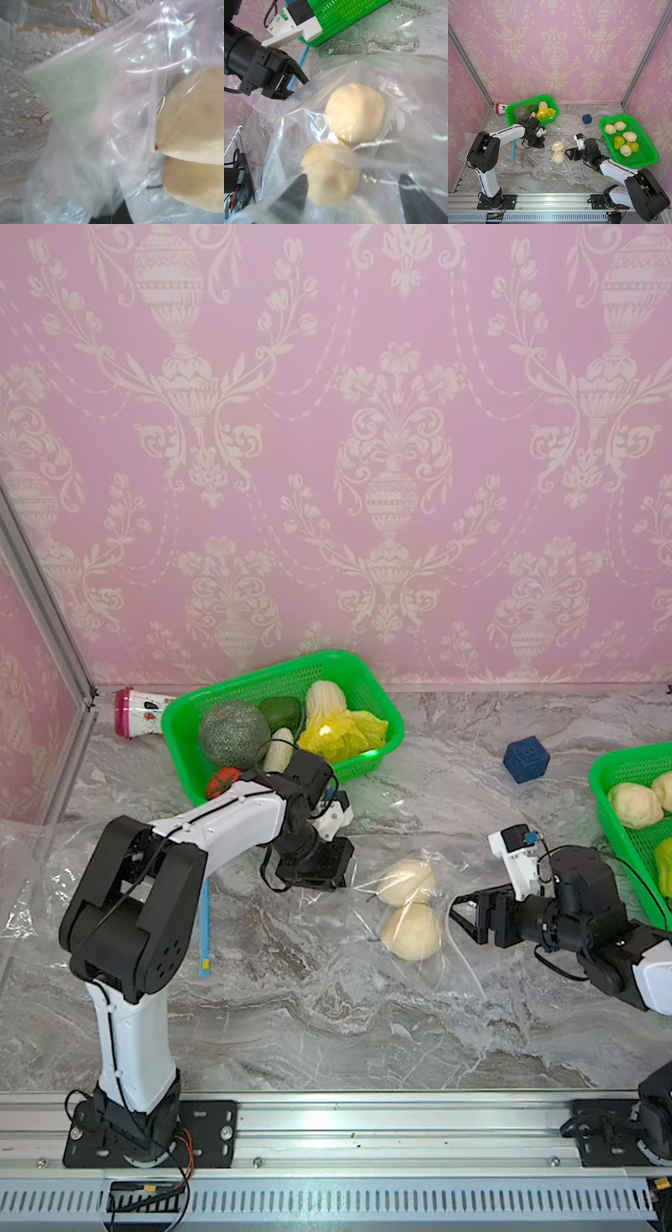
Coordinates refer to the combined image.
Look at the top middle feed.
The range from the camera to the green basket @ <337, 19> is 29.4 centimetres.
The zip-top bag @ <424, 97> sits 13.0 centimetres from the gripper's fingertips.
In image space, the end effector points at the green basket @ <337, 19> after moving up.
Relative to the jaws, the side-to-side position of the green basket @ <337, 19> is 3.7 centimetres to the left.
